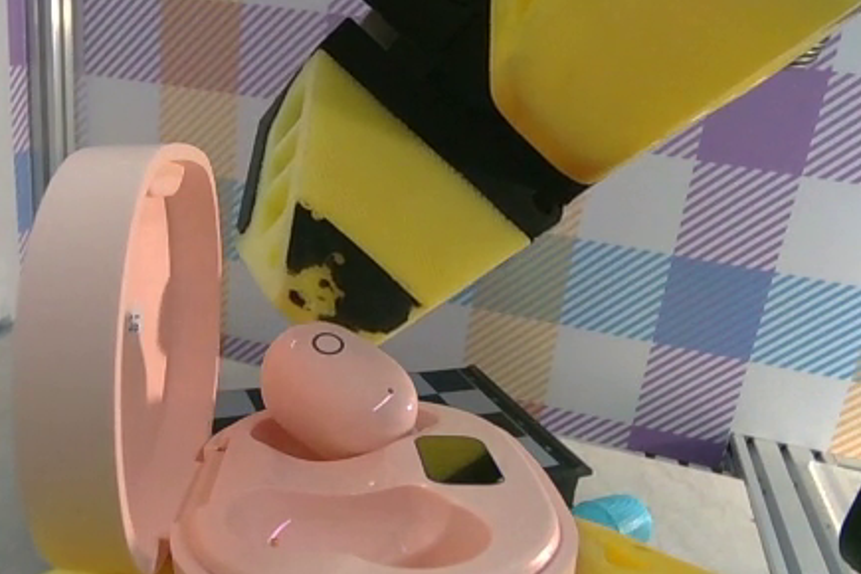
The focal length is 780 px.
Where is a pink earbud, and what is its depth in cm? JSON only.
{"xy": [337, 390], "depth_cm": 9.3}
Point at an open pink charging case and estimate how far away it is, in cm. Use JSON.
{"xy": [343, 565], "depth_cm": 6.3}
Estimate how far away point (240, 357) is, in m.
0.872
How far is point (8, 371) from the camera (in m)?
0.711
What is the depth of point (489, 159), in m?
0.162
